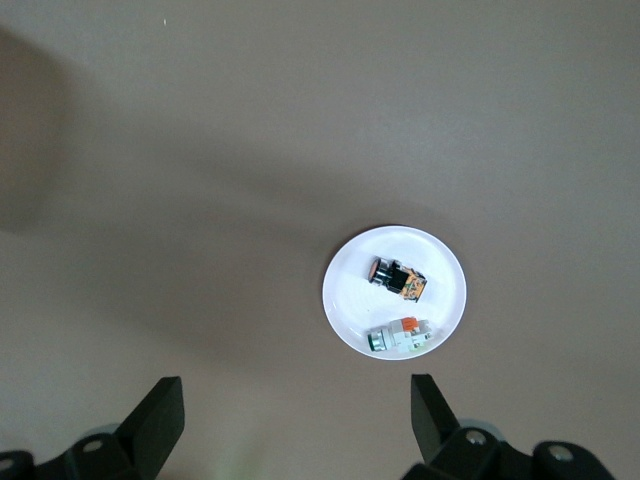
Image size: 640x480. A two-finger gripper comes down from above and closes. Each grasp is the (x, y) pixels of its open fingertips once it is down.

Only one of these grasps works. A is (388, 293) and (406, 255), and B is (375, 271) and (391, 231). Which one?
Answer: A

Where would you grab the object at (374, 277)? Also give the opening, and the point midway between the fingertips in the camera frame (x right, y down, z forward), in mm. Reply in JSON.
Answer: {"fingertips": [[387, 294], [406, 254]], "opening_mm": 58, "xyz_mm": [96, 43, 504]}

